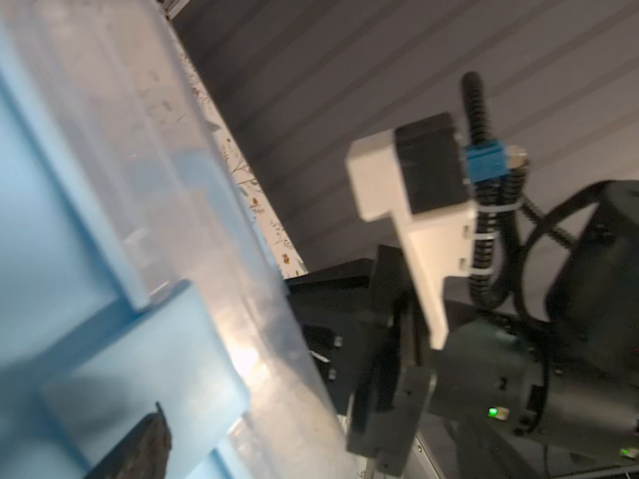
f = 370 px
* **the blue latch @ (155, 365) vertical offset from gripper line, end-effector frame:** up: 0.5 centimeters
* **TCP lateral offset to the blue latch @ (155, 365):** left: 4.4 centimeters
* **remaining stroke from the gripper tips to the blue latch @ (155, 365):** 1.7 centimeters
